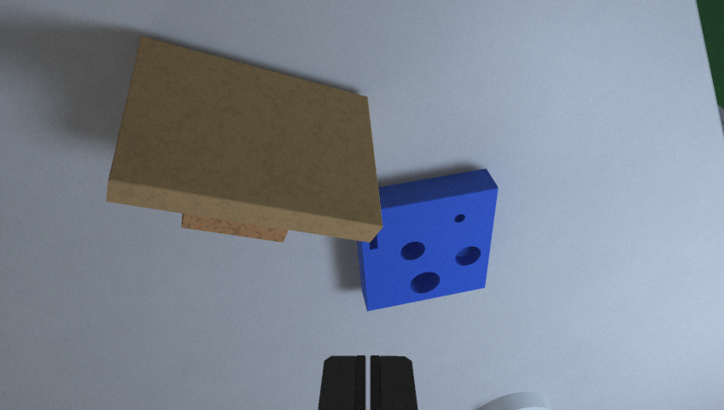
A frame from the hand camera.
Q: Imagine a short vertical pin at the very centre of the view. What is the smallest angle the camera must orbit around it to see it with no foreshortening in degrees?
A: about 49 degrees
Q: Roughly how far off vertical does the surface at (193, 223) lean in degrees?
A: about 90 degrees
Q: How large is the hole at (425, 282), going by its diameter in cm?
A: about 2 centimetres
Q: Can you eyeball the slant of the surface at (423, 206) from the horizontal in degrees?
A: about 1 degree
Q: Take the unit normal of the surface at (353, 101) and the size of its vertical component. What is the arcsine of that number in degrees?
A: about 17 degrees
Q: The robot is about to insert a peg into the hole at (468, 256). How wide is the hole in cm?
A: about 2 centimetres
